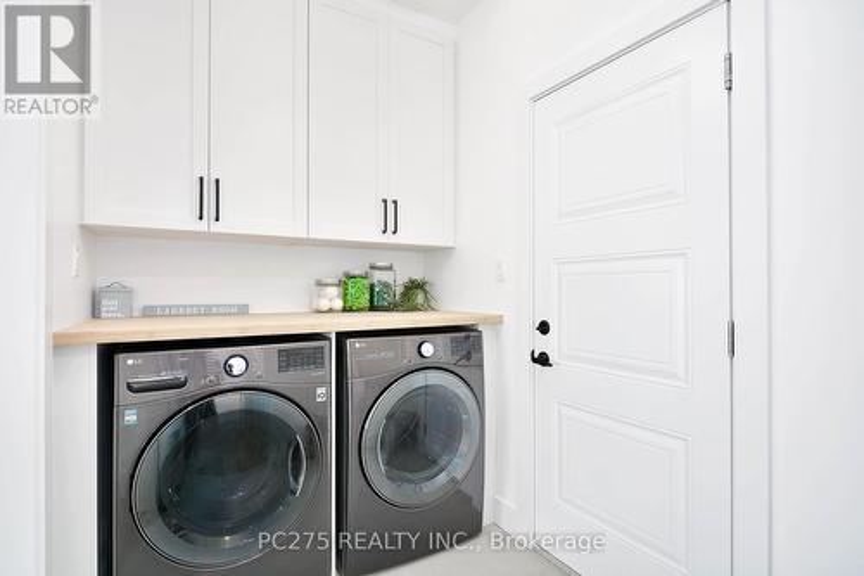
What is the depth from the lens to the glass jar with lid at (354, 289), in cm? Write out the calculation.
Edge pixels: (355, 272), (355, 311)
Actual span parallel to the image plane ~ 21.9 cm
Span in the image = 311 - 272 = 39 px
Focal length ~ 430 px
Depth = focal length * actual span / span in the image = 430 * 21.9 / 39 = 241.5 cm
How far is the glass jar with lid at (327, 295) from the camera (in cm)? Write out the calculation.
Edge pixels: (327, 278), (327, 311)
Actual span parallel to the image plane ~ 18.3 cm
Span in the image = 311 - 278 = 33 px
Depth = focal length * actual span / span in the image = 430 * 18.3 / 33 = 238.5 cm
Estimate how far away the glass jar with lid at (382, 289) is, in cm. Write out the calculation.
Edge pixels: (382, 262), (382, 310)
Actual span parallel to the image plane ~ 27.8 cm
Span in the image = 310 - 262 = 48 px
Depth = focal length * actual span / span in the image = 430 * 27.8 / 48 = 249.0 cm
